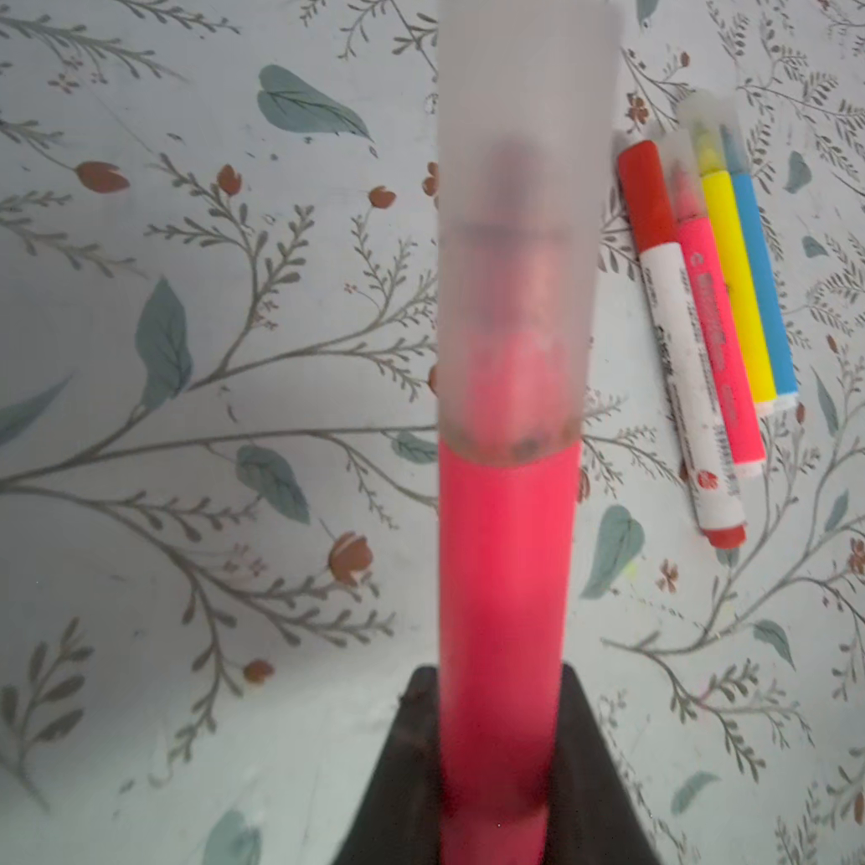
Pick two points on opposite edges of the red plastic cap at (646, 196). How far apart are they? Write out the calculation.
True size ≈ 3.8 cm
Edges: (634, 146), (658, 245)
Apparent size = √((658 - 634)² + (245 - 146)²) = 102 px
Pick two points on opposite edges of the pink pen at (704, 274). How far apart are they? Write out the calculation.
True size ≈ 13.7 cm
Edges: (670, 133), (753, 475)
Apparent size = √((753 - 670)² + (475 - 133)²) = 352 px
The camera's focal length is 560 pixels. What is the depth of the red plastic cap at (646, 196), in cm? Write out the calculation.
Distance = focal length × true size / apparent size = 560 × 3.8 / 102 = 20.9 cm
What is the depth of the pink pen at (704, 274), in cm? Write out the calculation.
Distance = focal length × true size / apparent size = 560 × 13.7 / 352 = 21.8 cm
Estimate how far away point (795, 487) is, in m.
0.249
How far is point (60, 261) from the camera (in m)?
0.126
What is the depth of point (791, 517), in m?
0.243
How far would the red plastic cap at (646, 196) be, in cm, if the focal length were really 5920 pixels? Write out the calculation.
Distance = focal length × true size / apparent size = 5920 × 3.8 / 102 = 220.5 cm
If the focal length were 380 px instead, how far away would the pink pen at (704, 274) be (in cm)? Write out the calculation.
Distance = focal length × true size / apparent size = 380 × 13.7 / 352 = 14.8 cm
